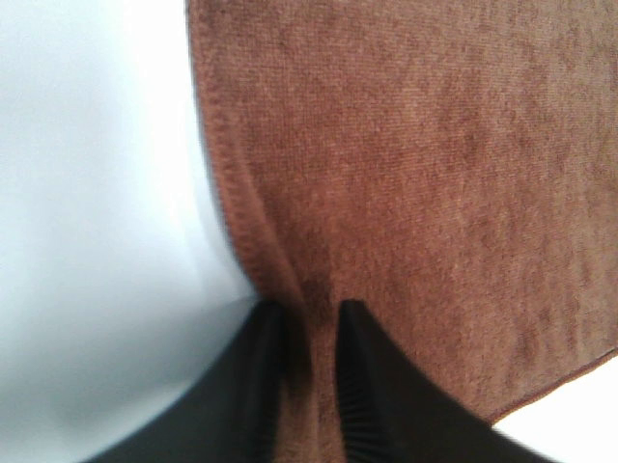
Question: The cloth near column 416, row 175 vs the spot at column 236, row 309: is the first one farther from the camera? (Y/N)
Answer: Y

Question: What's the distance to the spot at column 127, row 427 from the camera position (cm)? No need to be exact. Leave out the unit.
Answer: 11

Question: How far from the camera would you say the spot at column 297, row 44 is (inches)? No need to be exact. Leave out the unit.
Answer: 5

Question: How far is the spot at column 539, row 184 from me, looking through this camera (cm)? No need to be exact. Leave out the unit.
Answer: 20

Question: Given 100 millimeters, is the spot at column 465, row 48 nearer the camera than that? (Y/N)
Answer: N

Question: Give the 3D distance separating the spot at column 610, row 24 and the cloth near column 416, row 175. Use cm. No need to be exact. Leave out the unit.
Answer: 15

